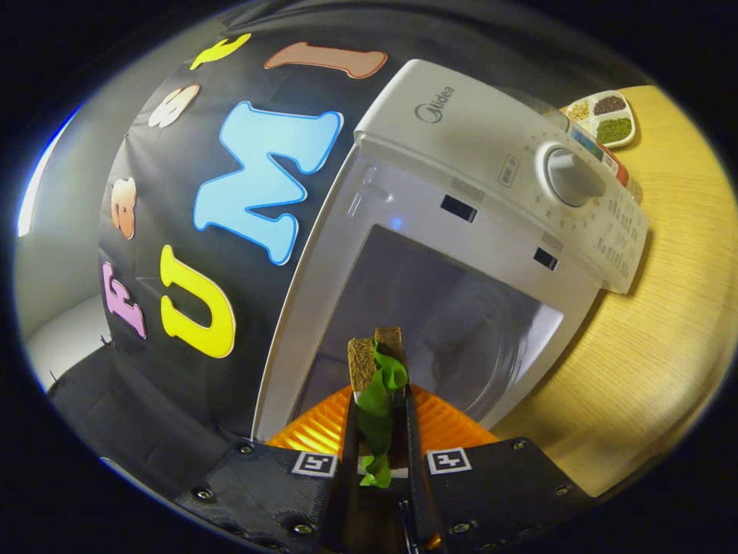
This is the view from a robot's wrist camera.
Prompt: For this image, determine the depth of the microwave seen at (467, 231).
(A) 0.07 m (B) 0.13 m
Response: (B)

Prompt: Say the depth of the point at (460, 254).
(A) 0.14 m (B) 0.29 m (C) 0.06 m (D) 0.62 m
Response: (A)

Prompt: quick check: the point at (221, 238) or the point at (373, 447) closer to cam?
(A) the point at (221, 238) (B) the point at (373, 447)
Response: (B)

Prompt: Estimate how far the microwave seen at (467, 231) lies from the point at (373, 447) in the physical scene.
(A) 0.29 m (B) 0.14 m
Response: (B)

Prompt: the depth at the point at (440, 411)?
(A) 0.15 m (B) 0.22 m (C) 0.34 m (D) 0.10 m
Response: (D)

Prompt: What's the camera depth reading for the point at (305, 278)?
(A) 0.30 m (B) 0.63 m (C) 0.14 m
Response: (C)

